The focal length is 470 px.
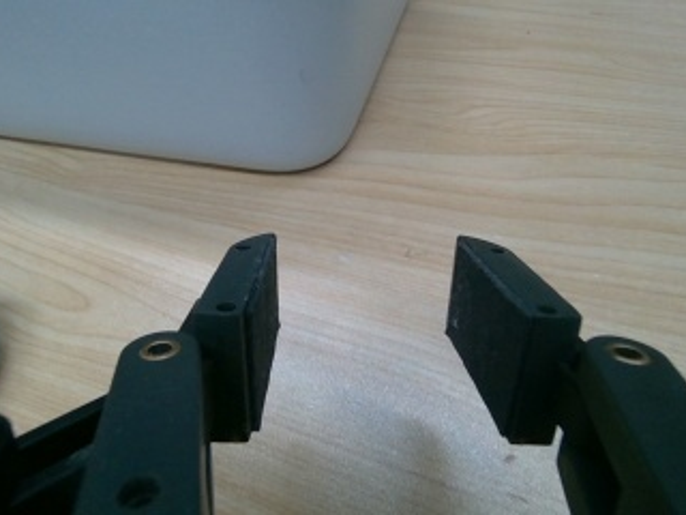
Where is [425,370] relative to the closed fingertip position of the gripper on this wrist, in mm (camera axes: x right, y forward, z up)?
(18, 20, -25)

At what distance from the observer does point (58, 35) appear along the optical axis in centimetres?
16.1

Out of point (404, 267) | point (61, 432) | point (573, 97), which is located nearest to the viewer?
point (61, 432)

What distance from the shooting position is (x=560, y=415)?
0.073 meters

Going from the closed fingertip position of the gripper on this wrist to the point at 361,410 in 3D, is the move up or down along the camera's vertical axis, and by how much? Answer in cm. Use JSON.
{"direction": "down", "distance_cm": 3.5}

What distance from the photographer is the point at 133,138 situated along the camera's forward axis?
0.194 m

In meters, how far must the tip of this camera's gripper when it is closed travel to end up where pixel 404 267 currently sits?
0.048

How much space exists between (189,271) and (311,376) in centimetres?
6.0

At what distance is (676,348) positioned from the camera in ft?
0.445

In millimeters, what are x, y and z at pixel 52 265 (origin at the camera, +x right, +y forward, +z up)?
(-104, 163, -3)

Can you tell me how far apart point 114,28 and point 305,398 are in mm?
136

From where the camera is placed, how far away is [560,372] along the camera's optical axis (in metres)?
0.072

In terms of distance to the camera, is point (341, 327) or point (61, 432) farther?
point (341, 327)

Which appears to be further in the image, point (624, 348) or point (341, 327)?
point (341, 327)

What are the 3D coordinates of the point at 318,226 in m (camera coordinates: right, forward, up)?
(-0.009, 0.172, 0.011)

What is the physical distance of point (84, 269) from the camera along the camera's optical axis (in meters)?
0.161

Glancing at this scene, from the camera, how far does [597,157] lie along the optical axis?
0.196 meters

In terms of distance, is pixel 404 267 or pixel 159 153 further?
pixel 159 153

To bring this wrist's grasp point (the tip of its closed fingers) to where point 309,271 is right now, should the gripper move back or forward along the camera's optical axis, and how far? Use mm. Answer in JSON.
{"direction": "forward", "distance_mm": 45}

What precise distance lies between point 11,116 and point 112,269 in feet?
0.340

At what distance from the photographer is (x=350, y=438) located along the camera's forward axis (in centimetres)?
12.0

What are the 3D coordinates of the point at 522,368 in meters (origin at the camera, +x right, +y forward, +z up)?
(0.028, 0.073, -0.017)

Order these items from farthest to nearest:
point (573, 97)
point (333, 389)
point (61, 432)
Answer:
1. point (573, 97)
2. point (333, 389)
3. point (61, 432)

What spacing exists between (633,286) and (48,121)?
0.237 metres

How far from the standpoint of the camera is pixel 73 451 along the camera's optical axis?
0.063 metres

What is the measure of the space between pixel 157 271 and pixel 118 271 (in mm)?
14

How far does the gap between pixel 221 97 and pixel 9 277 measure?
0.099 m
